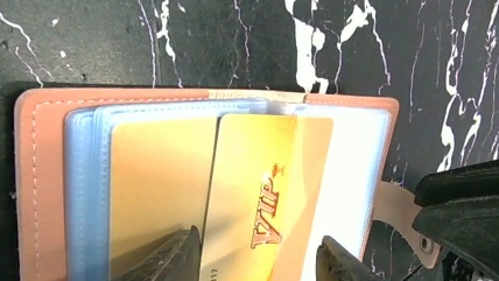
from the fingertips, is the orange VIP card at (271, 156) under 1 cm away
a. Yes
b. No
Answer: b.
